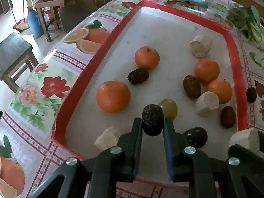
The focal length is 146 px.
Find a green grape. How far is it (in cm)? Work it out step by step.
Pixel: (168, 109)
Endpoints: (165, 98), (174, 119)
Size in the image = √((174 − 165)² + (119 − 98)²) = 23 px
Real size ≈ 2.5 cm
Distance = focal length × real size ÷ size in the image = 146 × 2.5 ÷ 23 = 15.9 cm
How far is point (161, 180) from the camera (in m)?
0.124
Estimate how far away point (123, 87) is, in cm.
15.0
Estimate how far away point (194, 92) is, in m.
0.176
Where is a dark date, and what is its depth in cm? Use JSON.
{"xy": [152, 119], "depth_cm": 11.5}
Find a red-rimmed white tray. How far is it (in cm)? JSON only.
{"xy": [97, 60], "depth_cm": 17.4}
